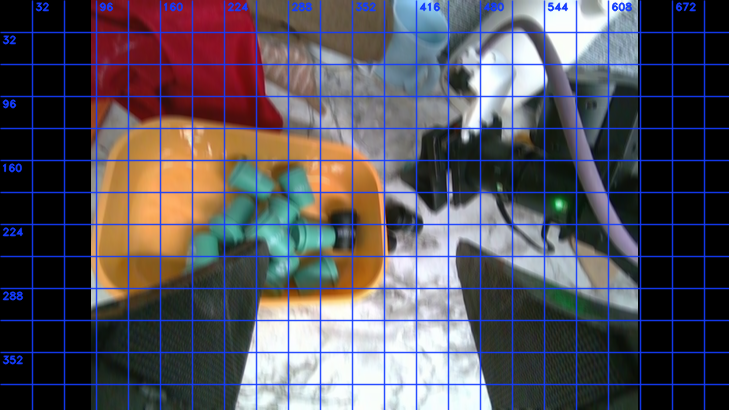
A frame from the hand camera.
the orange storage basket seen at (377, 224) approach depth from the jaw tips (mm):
128
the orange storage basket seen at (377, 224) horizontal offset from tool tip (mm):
20 to the right
